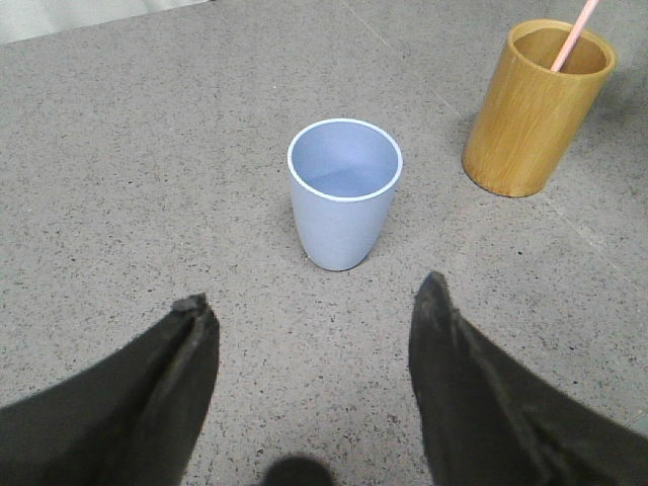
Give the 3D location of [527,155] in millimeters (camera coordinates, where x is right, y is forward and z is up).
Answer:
(169, 418, 54)

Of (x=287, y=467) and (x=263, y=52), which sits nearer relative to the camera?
(x=287, y=467)

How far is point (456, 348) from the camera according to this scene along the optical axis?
9.4 centimetres

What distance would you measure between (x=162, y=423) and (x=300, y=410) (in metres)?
0.267

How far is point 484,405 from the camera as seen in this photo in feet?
0.271

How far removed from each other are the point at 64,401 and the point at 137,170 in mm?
424

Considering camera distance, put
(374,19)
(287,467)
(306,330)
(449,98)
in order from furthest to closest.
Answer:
(374,19)
(449,98)
(306,330)
(287,467)

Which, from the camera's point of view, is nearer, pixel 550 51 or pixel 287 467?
pixel 287 467

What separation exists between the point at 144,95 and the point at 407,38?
322mm

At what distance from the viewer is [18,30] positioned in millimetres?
580

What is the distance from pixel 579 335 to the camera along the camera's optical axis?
1.234 feet

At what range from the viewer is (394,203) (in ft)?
1.479

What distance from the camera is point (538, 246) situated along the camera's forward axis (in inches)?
16.78

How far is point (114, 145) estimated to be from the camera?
1.590ft

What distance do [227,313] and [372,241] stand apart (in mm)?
123

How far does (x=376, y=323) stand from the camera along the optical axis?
0.376 metres

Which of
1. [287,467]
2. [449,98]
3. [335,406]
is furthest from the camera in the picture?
[449,98]

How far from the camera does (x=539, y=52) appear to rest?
1.390ft

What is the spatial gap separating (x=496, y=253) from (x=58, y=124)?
0.437 meters

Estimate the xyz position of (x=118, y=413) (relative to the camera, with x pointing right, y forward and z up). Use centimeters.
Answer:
(-2.9, 7.1, -2.7)

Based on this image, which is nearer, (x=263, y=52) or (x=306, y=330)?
(x=306, y=330)

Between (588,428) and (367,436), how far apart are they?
28.0 cm

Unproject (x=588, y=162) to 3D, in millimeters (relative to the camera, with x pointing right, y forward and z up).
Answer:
(260, 493, 57)
